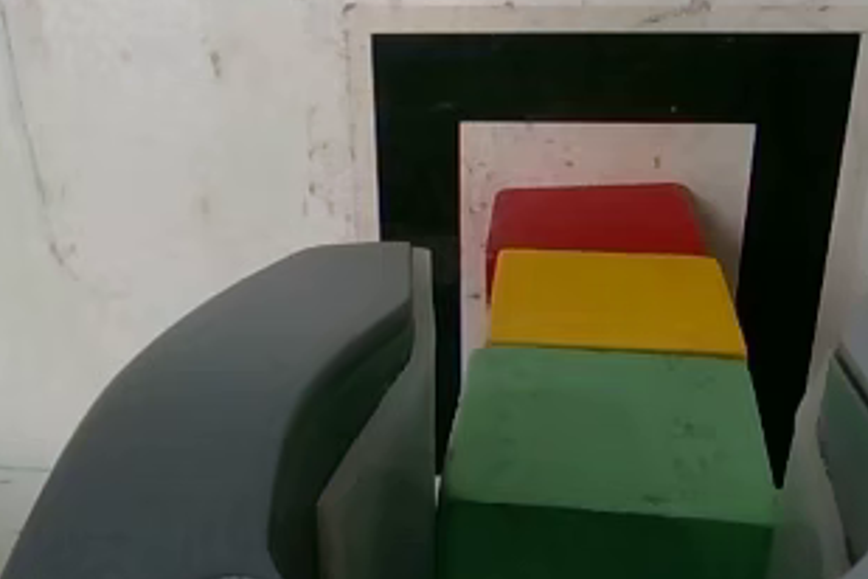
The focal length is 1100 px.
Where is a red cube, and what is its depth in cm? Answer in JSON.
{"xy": [636, 217], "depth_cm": 21.7}
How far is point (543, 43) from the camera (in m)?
0.222
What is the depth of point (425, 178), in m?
0.238
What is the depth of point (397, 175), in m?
0.239
